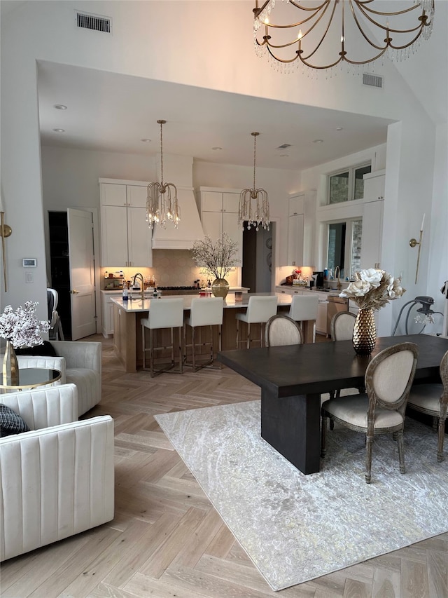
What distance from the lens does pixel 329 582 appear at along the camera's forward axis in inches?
70.3

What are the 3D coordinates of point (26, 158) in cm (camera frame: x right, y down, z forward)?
(-192, -136, 380)

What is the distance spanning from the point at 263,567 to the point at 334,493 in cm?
77

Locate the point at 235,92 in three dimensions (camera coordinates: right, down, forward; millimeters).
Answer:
(131, -2339, 4441)

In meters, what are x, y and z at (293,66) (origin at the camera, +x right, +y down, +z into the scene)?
(0.83, -2.75, 4.63)

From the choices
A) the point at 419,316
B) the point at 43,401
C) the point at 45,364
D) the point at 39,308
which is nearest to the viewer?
the point at 43,401

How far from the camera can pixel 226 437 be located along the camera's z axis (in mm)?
3225

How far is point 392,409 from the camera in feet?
8.50

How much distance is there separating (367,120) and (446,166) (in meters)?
1.38

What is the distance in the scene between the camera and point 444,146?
564 centimetres

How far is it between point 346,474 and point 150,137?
5568 mm

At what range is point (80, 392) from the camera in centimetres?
343

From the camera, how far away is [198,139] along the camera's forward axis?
635cm

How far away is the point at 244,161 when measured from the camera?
310 inches

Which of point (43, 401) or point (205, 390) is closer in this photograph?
point (43, 401)

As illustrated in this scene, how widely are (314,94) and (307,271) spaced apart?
4266mm

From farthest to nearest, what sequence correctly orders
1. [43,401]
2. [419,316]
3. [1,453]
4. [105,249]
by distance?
[105,249]
[419,316]
[43,401]
[1,453]

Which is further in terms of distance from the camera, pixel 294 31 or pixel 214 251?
pixel 214 251

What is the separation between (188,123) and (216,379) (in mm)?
3561

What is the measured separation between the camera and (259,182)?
848cm

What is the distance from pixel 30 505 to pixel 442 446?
2.71 meters

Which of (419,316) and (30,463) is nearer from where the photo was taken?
(30,463)

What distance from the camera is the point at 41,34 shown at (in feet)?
12.3
